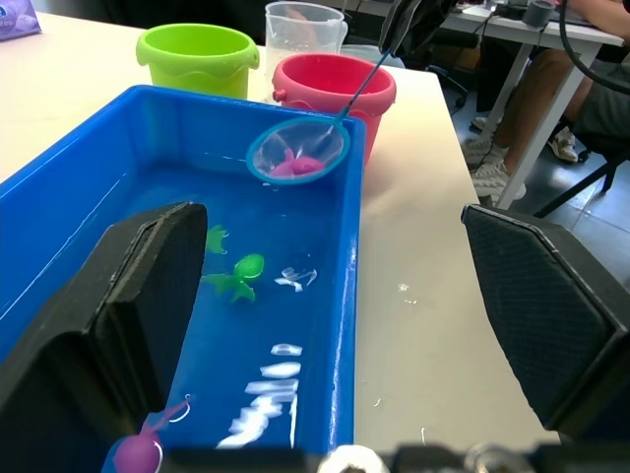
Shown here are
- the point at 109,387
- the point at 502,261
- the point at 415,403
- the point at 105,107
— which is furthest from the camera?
the point at 105,107

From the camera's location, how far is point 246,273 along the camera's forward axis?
243mm

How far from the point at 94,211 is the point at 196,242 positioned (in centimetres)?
21.7

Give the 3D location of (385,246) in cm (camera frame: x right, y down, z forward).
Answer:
(5.9, 0.8, 31.0)

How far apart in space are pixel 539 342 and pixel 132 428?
0.074 m

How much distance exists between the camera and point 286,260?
26.8cm

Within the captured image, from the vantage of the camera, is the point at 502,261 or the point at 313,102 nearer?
the point at 502,261

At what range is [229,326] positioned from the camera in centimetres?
22.6

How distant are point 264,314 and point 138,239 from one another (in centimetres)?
17.3

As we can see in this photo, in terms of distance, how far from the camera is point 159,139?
32.8 cm

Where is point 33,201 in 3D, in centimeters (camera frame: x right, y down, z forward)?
(-15.5, -2.0, 21.3)

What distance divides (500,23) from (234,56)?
0.951 metres

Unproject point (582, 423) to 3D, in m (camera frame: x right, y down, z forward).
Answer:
(0.044, 0.030, 0.062)

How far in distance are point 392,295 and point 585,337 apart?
0.214 metres

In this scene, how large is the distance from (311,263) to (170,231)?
203 millimetres

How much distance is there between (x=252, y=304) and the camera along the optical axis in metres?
0.238

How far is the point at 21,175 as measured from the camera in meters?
0.207

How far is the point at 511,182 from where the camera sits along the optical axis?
138.8 cm

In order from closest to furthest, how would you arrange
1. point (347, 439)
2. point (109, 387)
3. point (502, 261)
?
point (109, 387)
point (502, 261)
point (347, 439)

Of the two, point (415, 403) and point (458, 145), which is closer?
point (415, 403)

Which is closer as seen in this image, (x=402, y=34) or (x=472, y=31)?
(x=402, y=34)

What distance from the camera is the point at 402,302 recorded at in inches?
10.62

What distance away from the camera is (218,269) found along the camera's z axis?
0.843 ft
